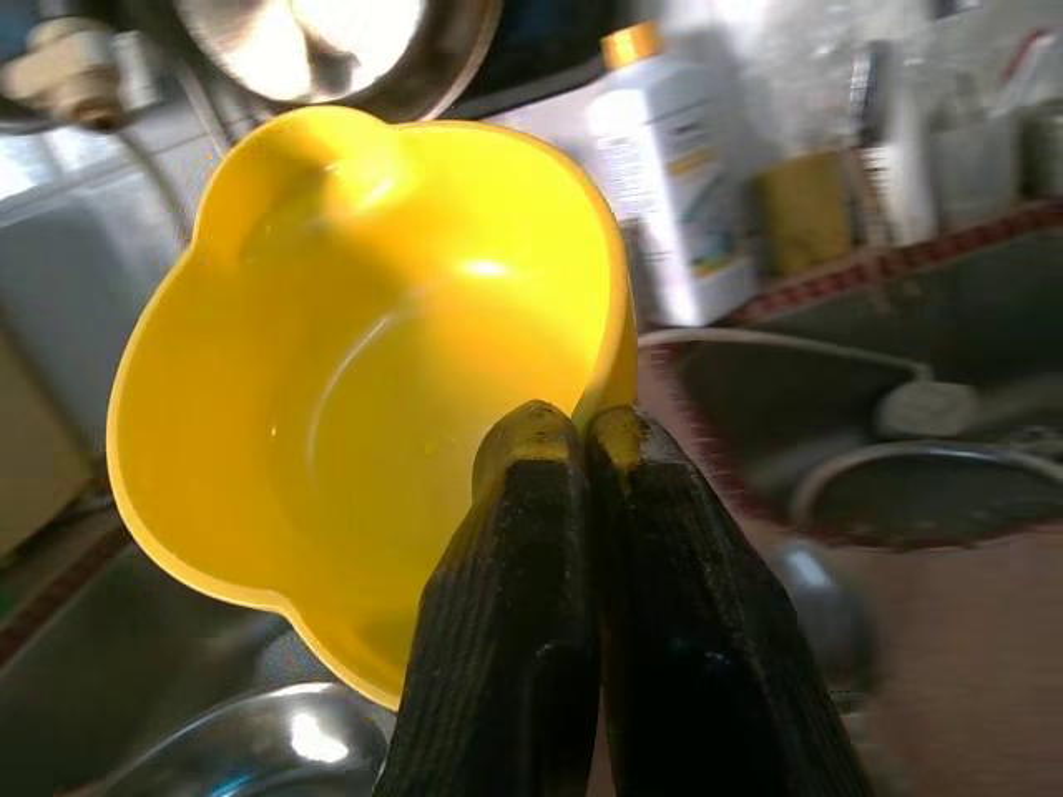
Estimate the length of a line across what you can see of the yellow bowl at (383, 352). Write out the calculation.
Real span ≈ 11.0 cm
Endpoints: (230, 600), (518, 134)
Span in pixels = √((518 - 230)² + (600 - 134)²) = 548 px
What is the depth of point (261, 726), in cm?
24.9
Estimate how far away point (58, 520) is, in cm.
60.2
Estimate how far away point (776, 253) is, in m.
0.579
